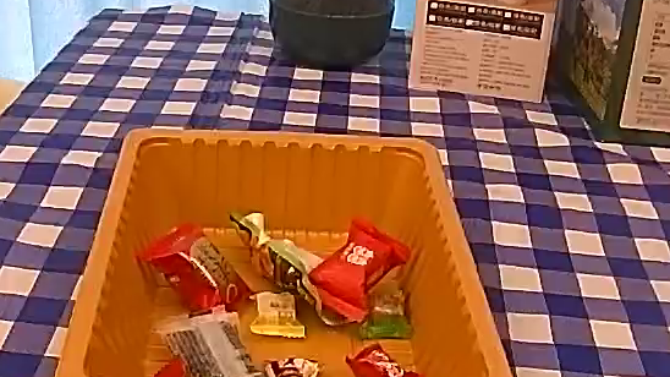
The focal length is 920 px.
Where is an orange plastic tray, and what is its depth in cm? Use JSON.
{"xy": [308, 185], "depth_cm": 62.9}
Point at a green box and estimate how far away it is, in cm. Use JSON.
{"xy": [655, 9], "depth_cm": 73.1}
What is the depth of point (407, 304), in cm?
57.5
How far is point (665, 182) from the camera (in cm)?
74.5
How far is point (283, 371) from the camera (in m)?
0.504
